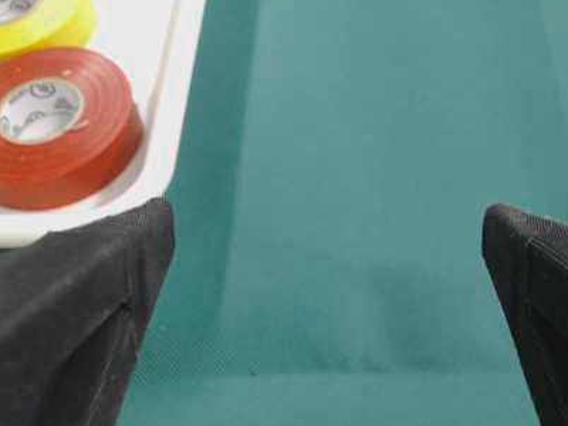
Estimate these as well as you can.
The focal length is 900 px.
the spot at pixel (x=409, y=101) depth from viewpoint (inches):
15
the spot at pixel (x=544, y=189) camera distance (inches):
13
the spot at pixel (x=335, y=358) vs the spot at pixel (x=108, y=263) closest:
spot at pixel (x=108, y=263)
depth to the spot at pixel (x=544, y=198) (inches):
13
depth of the spot at pixel (x=13, y=158) (inches):
14
the spot at pixel (x=124, y=172) distance from lens (inches):
14
dist the spot at pixel (x=544, y=189) to the spot at pixel (x=409, y=101) (inches):
3
